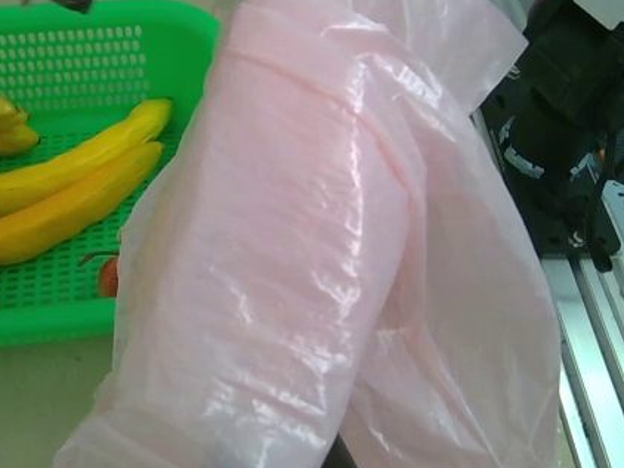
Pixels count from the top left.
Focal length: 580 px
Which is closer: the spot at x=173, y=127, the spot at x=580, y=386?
the spot at x=580, y=386
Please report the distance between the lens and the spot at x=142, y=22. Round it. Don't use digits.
forty-two centimetres
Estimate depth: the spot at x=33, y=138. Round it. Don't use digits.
forty-three centimetres
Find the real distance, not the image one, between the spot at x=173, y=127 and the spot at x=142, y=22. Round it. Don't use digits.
nine centimetres
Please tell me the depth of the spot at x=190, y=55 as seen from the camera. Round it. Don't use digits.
forty-three centimetres
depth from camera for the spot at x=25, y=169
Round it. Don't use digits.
forty centimetres
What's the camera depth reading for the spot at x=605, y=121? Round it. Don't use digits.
forty centimetres
